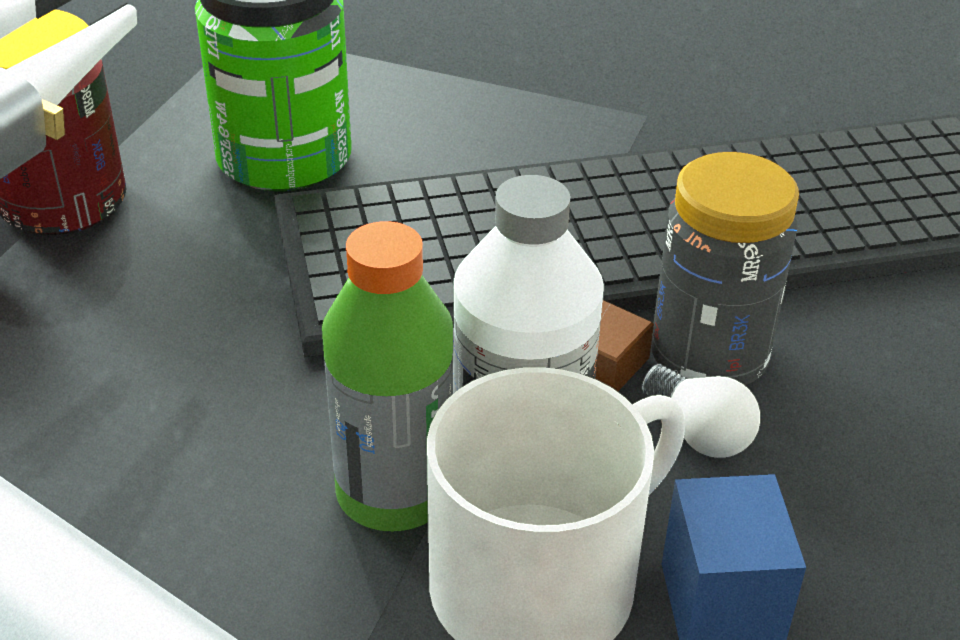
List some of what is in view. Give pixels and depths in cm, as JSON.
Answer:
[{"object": "jar", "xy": [724, 267], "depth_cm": 60.8}, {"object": "block", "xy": [731, 559], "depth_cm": 51.5}]

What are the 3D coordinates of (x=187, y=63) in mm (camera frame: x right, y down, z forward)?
(-198, -174, 901)

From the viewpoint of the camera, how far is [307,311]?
68.5 centimetres

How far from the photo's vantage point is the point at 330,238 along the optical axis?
0.73 meters

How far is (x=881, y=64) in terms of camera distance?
91.4cm

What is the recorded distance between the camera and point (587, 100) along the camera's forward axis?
87.3cm

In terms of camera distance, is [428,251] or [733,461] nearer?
[733,461]

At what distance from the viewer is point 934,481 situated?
0.62m

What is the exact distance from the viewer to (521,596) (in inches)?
20.05

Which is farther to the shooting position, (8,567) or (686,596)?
(686,596)

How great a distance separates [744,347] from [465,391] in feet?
0.55

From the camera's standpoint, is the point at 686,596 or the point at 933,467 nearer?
the point at 686,596

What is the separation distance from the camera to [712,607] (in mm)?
524

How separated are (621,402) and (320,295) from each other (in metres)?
0.21

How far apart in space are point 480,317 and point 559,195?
59 millimetres

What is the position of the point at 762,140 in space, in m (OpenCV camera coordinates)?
(0.172, -0.109, 0.808)

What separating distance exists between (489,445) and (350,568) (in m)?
0.08

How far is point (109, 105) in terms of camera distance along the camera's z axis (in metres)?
0.74
